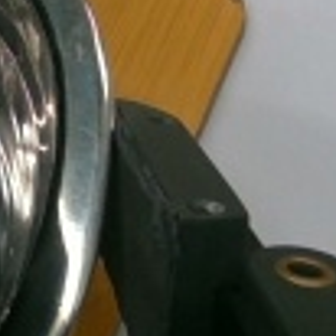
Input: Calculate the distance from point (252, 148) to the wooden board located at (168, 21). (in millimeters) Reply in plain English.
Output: It's about 35 mm.
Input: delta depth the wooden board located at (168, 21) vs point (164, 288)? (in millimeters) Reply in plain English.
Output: 85 mm more distance.
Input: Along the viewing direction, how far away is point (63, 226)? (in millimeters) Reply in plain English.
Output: It's about 84 mm away.
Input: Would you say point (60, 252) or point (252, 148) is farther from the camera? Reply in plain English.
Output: Point (252, 148) is further away.
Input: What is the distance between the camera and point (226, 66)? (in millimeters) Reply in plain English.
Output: About 157 mm from the camera.
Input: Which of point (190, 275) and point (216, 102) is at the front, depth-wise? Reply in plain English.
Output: Point (190, 275), I think.
